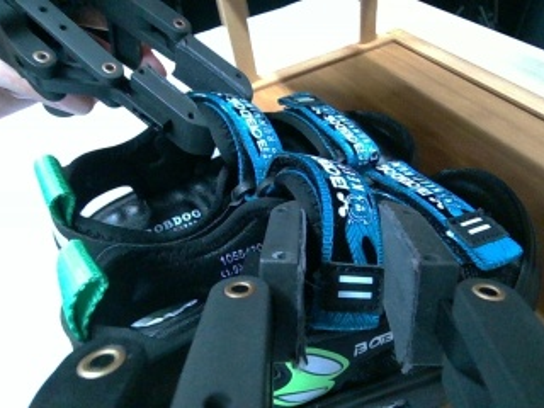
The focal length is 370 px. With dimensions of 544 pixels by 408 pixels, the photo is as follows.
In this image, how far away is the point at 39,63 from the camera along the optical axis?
152mm

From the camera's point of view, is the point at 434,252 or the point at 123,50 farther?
the point at 123,50

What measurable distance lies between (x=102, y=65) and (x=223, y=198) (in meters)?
0.072

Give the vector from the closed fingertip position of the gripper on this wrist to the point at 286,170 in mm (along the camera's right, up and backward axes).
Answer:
(-14, 18, -13)

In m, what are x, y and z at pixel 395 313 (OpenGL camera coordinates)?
(0.028, -0.025, -0.082)

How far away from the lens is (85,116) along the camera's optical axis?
1.278 feet

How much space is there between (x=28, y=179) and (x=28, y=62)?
21.7 cm

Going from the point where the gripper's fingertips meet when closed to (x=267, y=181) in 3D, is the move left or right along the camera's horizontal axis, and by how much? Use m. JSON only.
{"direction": "left", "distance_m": 0.020}

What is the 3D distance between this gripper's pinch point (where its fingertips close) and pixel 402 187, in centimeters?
3.4

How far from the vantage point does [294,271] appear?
72mm

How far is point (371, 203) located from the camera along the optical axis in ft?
0.337

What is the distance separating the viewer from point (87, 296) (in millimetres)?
95

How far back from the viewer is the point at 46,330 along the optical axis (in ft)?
0.734

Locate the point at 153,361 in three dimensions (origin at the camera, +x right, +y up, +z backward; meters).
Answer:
(-0.019, -0.026, -0.063)

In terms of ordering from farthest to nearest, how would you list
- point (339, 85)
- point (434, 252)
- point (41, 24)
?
point (339, 85) → point (41, 24) → point (434, 252)

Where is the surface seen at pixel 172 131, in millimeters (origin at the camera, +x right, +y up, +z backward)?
(-43, 32, -166)

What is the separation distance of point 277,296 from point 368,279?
0.095 ft

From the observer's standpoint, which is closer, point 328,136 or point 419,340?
point 419,340

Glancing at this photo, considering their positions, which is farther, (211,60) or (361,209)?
(211,60)

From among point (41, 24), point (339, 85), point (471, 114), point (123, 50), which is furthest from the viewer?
point (339, 85)

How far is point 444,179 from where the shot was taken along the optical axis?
6.69 inches

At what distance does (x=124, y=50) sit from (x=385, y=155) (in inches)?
5.97

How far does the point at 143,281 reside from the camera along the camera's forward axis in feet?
0.386

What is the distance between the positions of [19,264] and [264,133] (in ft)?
0.701

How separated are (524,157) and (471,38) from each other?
7.85 inches

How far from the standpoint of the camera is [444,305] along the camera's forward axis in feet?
0.224

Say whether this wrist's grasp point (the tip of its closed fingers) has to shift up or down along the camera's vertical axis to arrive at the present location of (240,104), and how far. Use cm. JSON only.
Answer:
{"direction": "up", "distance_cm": 4.9}
